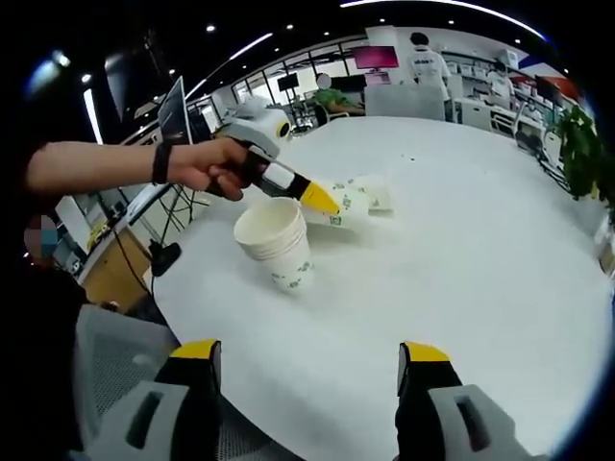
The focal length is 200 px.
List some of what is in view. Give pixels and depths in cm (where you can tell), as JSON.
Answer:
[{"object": "grey chair", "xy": [106, 384]}, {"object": "round white table", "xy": [461, 269], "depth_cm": 20.8}]

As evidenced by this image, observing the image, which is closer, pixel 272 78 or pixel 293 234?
pixel 293 234

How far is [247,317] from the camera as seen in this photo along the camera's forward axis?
251 millimetres

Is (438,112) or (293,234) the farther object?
(438,112)

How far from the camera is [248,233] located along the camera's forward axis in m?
0.221

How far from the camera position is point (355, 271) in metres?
0.259

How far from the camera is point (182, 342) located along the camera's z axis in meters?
0.241

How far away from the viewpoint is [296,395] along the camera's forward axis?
16.6 centimetres

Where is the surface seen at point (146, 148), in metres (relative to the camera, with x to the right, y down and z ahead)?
(-0.230, -0.137, 0.193)

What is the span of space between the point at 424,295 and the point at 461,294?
0.052 meters

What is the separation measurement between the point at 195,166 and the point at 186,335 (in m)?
0.250

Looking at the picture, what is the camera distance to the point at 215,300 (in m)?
0.286

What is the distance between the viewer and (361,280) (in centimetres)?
24.6

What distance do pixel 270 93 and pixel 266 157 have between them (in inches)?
229.26

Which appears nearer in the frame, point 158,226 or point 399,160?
point 399,160

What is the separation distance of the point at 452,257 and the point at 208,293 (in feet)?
1.238

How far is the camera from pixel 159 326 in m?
0.256

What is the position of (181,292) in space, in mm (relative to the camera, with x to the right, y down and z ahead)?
(-240, 91, 321)
